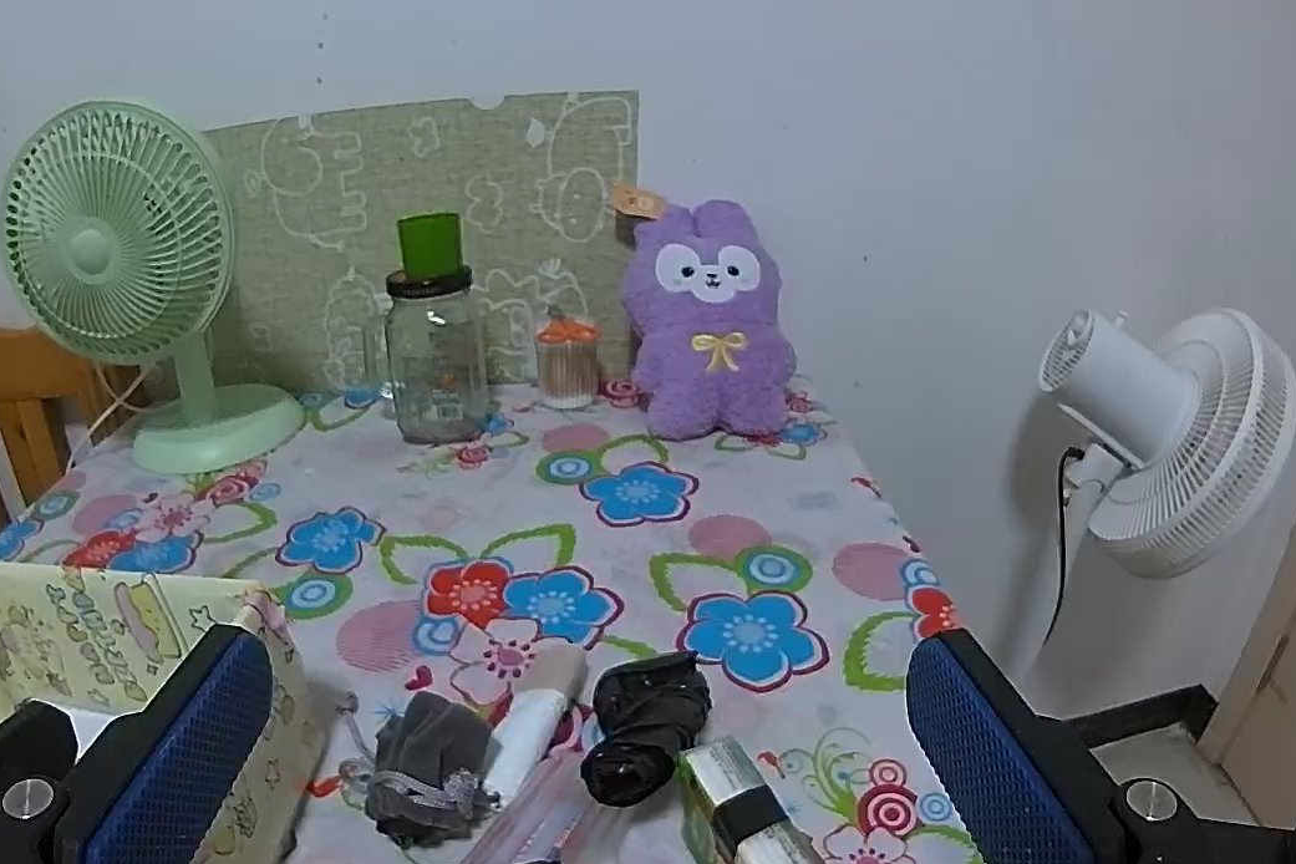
If I push the white floor fan at column 1192, row 423 from its left side, will it move away from the centre or toward the centre of the photo?
away from the centre
Discarding the one that sits higher in the picture, which of the white floor fan at column 1192, row 423 or the purple plush rabbit is kept?
the white floor fan
To push the purple plush rabbit toward the white floor fan at column 1192, row 423, should I put my hand on the left or right side of the purple plush rabbit, as seen from the camera?
left
Which side edge, right or left, would the green desk fan at column 112, row 204 leave the frame through if it took the longest horizontal path out?
right
Suppose the purple plush rabbit is dragged straight away from the green desk fan at column 112, row 204. Which way does it move in the camera's view, right or left?
right
